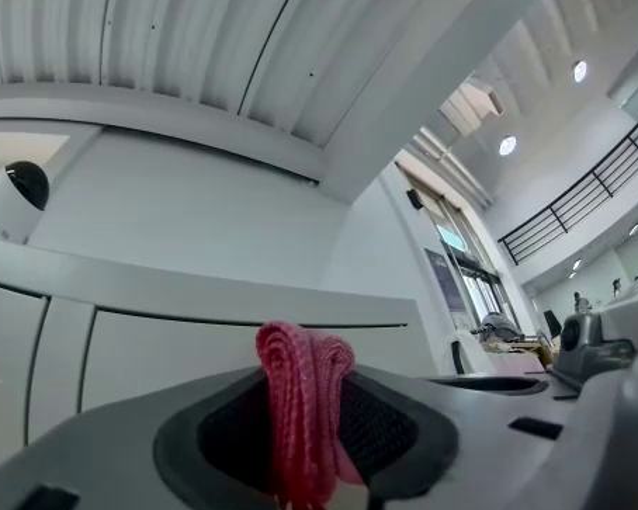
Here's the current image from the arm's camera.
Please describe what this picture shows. A folded pink cloth hangs in the foreground before pale panels and white walls, with a window and an upper-level railing to the right.
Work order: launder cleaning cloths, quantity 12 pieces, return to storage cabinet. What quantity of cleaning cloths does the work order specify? The work order specifies 12 pieces.
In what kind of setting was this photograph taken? An indoor space with a high ceiling
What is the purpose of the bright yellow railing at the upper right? The railing is black, not yellow.
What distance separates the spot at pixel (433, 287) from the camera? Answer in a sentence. The z-distance from the camera to the spot at pixel (433, 287) is 124.1 cm.
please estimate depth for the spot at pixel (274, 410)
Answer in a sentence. From where the picture was taken, the spot at pixel (274, 410) is about 7.4 cm away.
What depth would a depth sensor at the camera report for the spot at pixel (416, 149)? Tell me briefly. The spot at pixel (416, 149) sits 362.8 cm from the camera.
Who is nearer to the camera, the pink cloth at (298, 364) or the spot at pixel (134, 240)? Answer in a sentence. In the depth comparison of the pink cloth at (298, 364) and the spot at pixel (134, 240), the closer one is the pink cloth at (298, 364).
